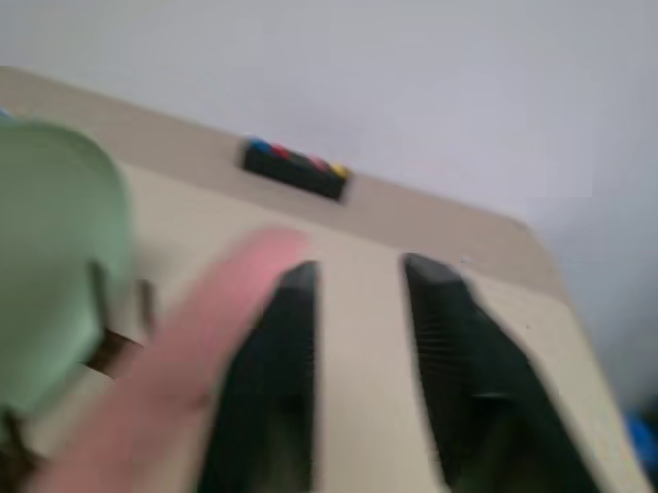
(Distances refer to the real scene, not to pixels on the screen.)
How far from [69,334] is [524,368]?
289 millimetres

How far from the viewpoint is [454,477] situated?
0.069 meters

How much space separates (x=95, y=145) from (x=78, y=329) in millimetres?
126

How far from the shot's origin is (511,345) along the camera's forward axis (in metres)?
0.066

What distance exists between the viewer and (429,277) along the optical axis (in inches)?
3.13

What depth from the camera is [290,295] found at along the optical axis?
7.7cm

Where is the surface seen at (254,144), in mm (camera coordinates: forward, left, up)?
(613, 105, 154)

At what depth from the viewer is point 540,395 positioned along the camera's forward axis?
6.1 centimetres

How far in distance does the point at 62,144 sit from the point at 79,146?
0.010 meters

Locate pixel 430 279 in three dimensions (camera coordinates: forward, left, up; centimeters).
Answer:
(7.9, -2.1, -0.7)

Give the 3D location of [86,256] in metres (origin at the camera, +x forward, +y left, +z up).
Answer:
(0.262, 0.154, -0.006)

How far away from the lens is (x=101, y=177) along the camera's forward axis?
253mm

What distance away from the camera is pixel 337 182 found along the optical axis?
601 mm

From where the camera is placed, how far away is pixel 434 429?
0.074 m

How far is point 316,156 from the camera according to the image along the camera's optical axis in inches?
28.22
